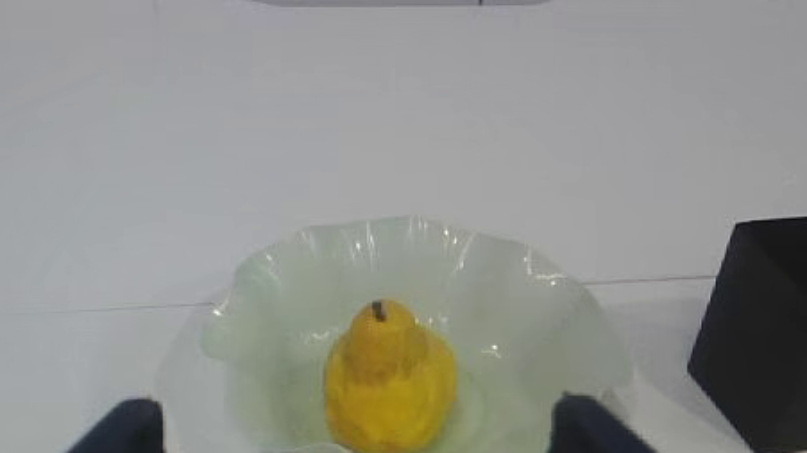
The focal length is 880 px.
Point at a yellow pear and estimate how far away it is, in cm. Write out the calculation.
Location: (392, 373)
Edges: (335, 346), (441, 428)
Apparent size = sqrt((441 - 335)**2 + (428 - 346)**2) = 134 px
Actual size ~ 6.6 cm
Depth = focal length * actual size / apparent size = 880 * 6.6 / 134 = 43.3 cm
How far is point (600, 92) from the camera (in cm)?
87.5
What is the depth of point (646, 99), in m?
0.867
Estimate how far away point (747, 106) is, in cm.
85.9
